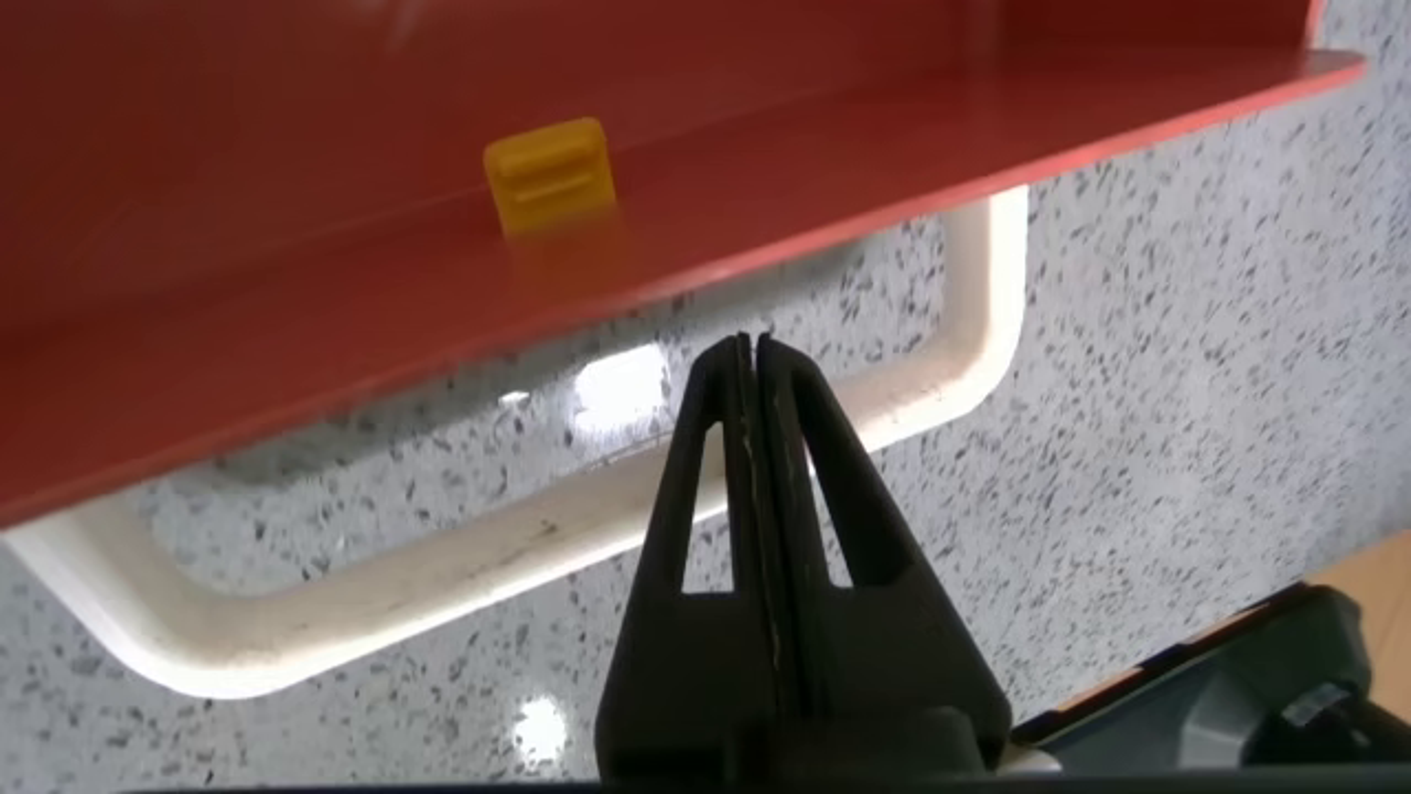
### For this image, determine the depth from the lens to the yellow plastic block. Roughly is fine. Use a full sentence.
The distance from the camera to the yellow plastic block is 10 centimeters.

